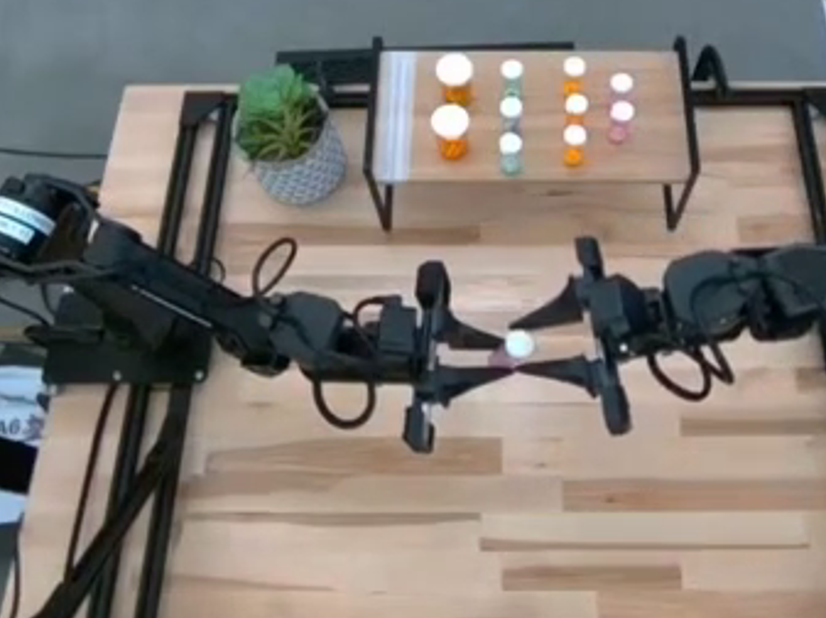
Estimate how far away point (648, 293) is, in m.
0.707
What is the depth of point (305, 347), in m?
0.693
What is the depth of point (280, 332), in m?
0.704
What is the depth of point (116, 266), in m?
0.674
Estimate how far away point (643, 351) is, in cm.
65.4
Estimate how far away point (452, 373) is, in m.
0.753
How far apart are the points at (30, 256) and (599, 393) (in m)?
0.505
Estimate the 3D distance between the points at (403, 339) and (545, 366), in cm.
13.2
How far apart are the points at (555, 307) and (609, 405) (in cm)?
11.0
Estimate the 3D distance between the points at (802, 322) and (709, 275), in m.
0.117
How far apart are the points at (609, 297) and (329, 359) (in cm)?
27.2
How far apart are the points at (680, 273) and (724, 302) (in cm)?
4.2
